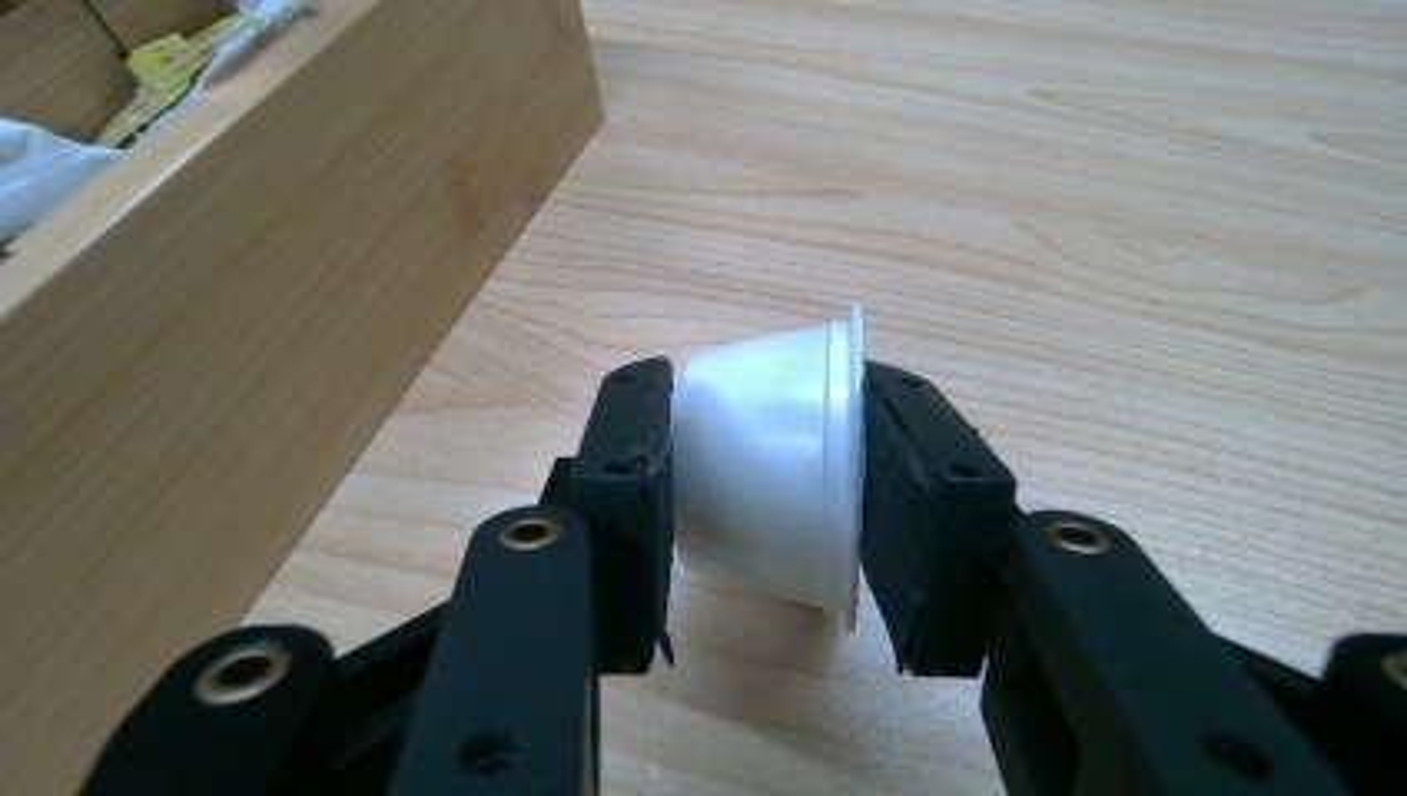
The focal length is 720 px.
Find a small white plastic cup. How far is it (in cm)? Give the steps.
Location: (768, 409)
Edges: (768, 336), (768, 592)
Apparent size = 592 - 336 = 256 px
True size ≈ 3.5 cm
Distance = focal length * true size / apparent size = 720 * 3.5 / 256 = 9.8 cm
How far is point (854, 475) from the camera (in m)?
0.086
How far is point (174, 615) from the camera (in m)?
0.133
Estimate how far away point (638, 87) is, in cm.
24.5
